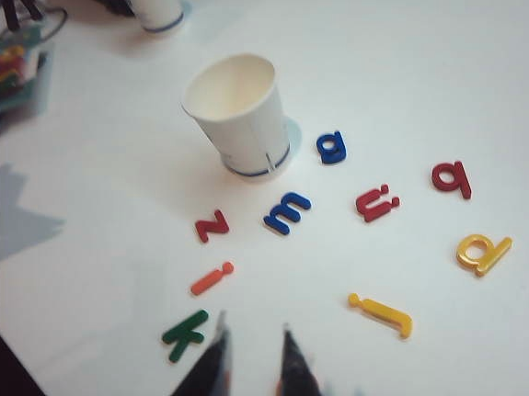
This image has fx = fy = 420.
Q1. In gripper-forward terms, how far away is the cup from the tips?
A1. ~19.3 centimetres

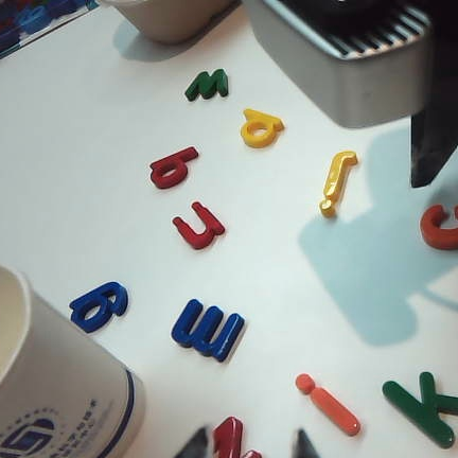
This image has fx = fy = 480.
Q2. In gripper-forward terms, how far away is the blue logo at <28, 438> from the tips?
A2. ~4.9 centimetres

